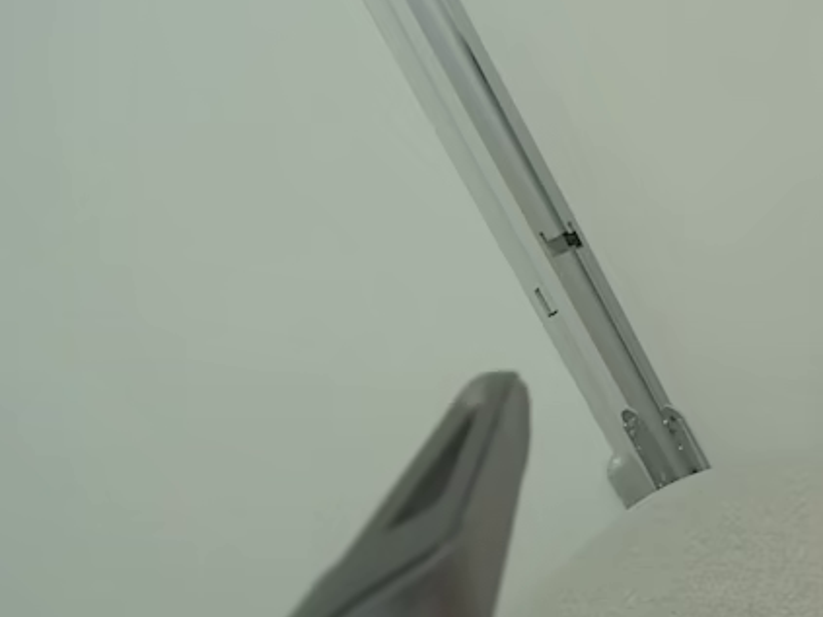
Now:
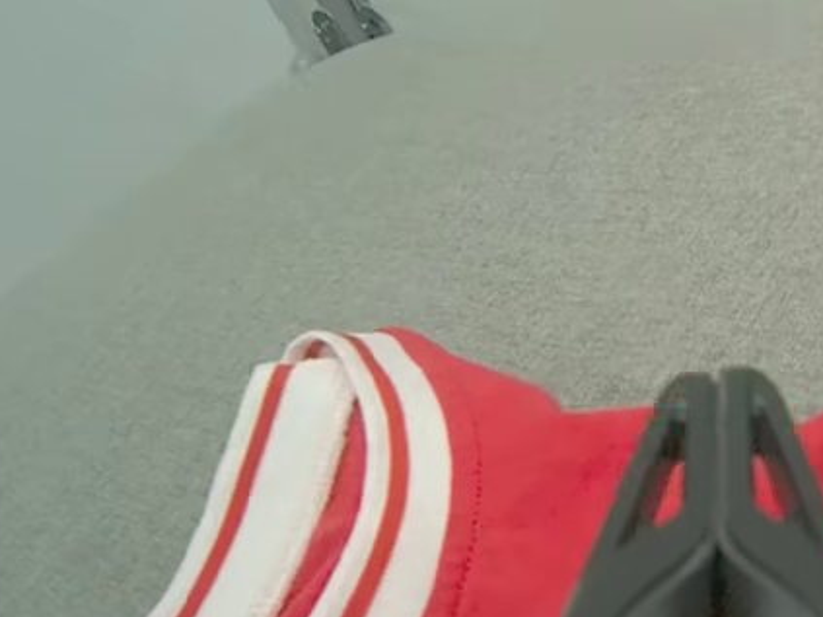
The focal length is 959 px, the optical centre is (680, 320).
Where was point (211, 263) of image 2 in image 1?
out of view
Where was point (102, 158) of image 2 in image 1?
hidden
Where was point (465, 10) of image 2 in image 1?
[753, 410]
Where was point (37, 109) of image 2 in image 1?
hidden
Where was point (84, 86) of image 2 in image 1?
hidden
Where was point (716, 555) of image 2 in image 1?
on the gripper
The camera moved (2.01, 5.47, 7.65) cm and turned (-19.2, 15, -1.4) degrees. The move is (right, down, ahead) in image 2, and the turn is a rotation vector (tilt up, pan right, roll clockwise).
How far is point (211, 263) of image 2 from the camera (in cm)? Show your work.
Match in image 1: out of view, so can't triangulate
Depth: about 37.1 cm
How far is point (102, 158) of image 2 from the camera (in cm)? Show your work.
Match in image 1: hidden, so can't triangulate
Depth: about 81.9 cm
